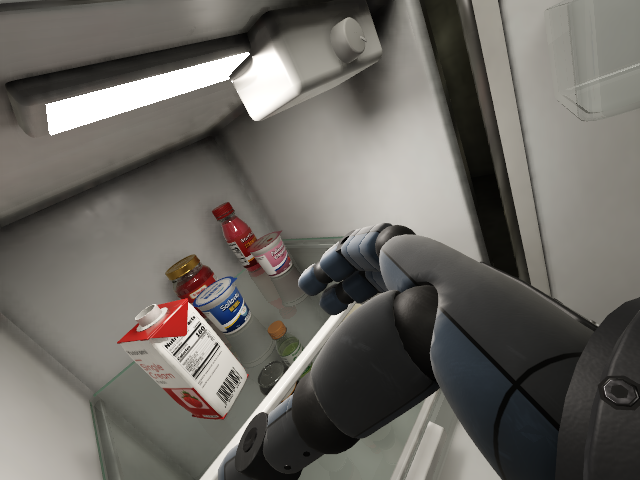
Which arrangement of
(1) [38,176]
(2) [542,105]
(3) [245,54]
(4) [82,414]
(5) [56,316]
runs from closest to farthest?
1. (3) [245,54]
2. (2) [542,105]
3. (1) [38,176]
4. (4) [82,414]
5. (5) [56,316]

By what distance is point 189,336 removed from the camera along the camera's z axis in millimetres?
282

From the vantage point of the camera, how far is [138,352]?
267 mm

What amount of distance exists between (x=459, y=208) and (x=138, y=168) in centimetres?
54.9

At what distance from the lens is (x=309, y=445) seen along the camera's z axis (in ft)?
0.261

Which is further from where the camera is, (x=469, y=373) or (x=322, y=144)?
(x=322, y=144)

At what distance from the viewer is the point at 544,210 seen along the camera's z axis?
31.7 centimetres

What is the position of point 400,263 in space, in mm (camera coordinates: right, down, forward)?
(26, 7, 90)

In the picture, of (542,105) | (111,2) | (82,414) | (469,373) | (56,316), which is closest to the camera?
(469,373)

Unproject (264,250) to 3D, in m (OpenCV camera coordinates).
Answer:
(-0.099, 0.019, 0.504)

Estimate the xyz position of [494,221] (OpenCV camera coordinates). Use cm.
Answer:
(77.6, -8.2, 125.8)

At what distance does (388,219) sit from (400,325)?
0.410m

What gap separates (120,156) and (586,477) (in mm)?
518

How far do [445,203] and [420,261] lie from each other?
1.115 feet

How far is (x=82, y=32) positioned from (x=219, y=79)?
0.133 metres

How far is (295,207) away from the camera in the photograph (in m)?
0.603

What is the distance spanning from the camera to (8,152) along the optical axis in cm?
20.6

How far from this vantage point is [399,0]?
0.943 ft

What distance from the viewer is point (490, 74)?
270 millimetres

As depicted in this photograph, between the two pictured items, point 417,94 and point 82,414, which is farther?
point 82,414

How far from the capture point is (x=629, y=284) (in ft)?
1.058

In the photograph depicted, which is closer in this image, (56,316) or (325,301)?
(325,301)

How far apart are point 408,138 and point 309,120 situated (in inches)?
6.45
